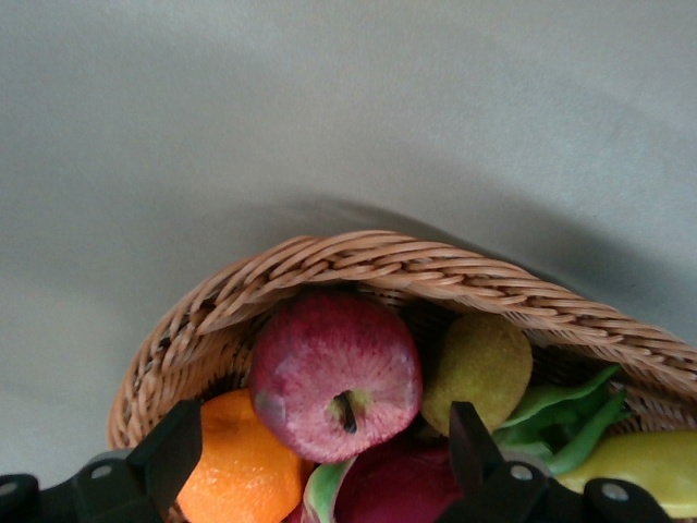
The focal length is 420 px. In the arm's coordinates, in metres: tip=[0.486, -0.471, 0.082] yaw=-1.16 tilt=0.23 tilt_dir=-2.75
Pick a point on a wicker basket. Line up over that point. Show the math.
Wicker basket: pixel (194, 356)
Going straight down, the gripper lands at: (325, 425)
Gap right in the picture ≈ -0.066 m
Gap up in the picture ≈ 0.007 m
Picture right, in the arm's axes = (cos(yaw), sin(yaw)) = (cos(-1.16), sin(-1.16)) = (0.399, -0.917)
Picture up, in the arm's axes = (-sin(yaw), cos(yaw)) = (0.917, 0.399)
Move = gap right × picture right + gap up × picture up = -0.066 × (0.399, -0.917) + 0.007 × (0.917, 0.399) = (-0.020, 0.063) m
Goal = tip + move = (0.486, -0.471) + (-0.020, 0.063) = (0.466, -0.408) m
Distance to move = √((-0.020)² + 0.063²) = 0.066 m
Lined up already (within 0.02 m)? 0.066 ≥ 0.02, so no
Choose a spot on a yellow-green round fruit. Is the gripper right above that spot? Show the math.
Yellow-green round fruit: pixel (482, 362)
Going straight down, the gripper lands at: (325, 425)
Gap right in the picture ≈ 0.069 m
Gap up in the picture ≈ 0.009 m
Picture right, in the arm's axes = (cos(yaw), sin(yaw)) = (cos(-1.16), sin(-1.16)) = (0.399, -0.917)
Picture up, in the arm's axes = (-sin(yaw), cos(yaw)) = (0.917, 0.399)
Move = gap right × picture right + gap up × picture up = 0.069 × (0.399, -0.917) + 0.009 × (0.917, 0.399) = (0.036, -0.060) m
Goal = tip + move = (0.486, -0.471) + (0.036, -0.060) = (0.522, -0.531) m
Distance to move = √(0.036² + (-0.060)²) = 0.070 m
Lined up (within 0.02 m)? 0.070 ≥ 0.02, so no
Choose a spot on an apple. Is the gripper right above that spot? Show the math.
Apple: pixel (334, 386)
Going straight down, the gripper lands at: (325, 425)
Gap right in the picture ≈ 0.004 m
Gap up in the picture ≈ 0.017 m
Picture right, in the arm's axes = (cos(yaw), sin(yaw)) = (cos(-1.16), sin(-1.16)) = (0.399, -0.917)
Picture up, in the arm's axes = (-sin(yaw), cos(yaw)) = (0.917, 0.399)
Move = gap right × picture right + gap up × picture up = 0.004 × (0.399, -0.917) + 0.017 × (0.917, 0.399) = (0.017, 0.003) m
Goal = tip + move = (0.486, -0.471) + (0.017, 0.003) = (0.503, -0.468) m
Distance to move = √(0.017² + 0.003²) = 0.017 m
Lined up (within 0.02 m)? 0.017 < 0.02, so yes
